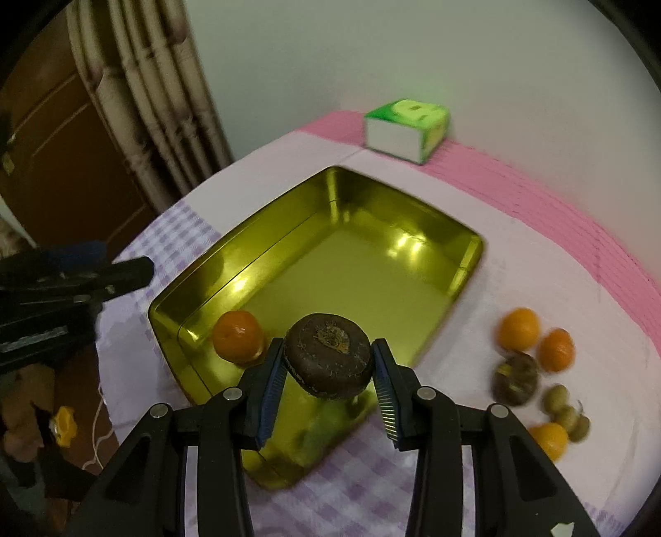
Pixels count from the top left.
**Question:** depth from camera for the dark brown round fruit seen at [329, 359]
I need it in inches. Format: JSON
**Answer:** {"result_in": 3.6}

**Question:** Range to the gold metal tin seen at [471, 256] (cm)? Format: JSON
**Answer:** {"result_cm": 19.9}

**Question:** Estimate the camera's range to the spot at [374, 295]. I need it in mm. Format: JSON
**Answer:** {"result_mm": 214}

